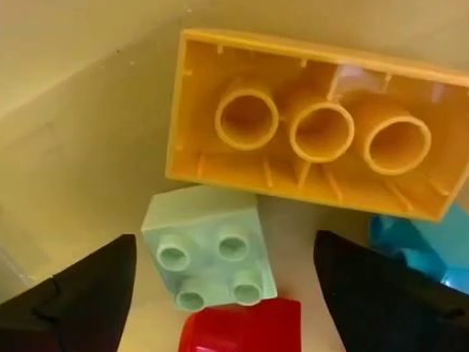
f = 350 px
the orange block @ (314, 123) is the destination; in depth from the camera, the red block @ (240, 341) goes closer
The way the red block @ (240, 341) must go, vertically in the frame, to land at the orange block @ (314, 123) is up.
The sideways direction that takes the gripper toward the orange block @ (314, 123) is right.
